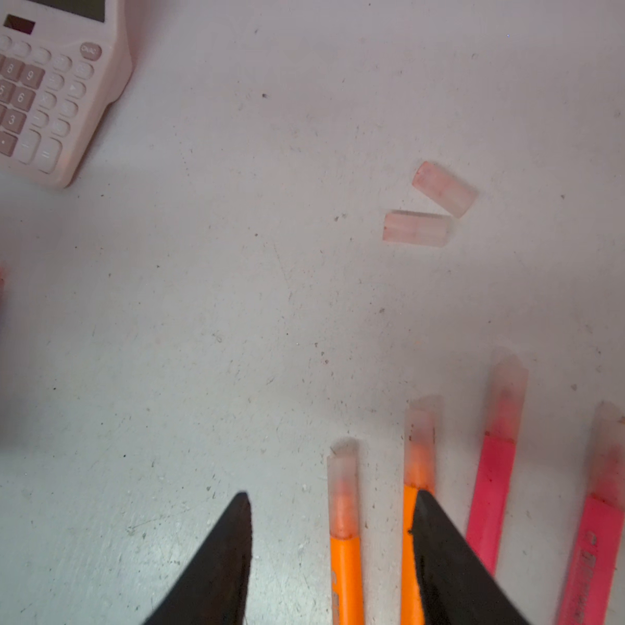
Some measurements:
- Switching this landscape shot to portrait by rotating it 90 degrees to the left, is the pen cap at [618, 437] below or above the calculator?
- above
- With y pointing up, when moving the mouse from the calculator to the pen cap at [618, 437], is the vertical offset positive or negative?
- negative
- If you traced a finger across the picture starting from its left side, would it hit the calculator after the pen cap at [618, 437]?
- no
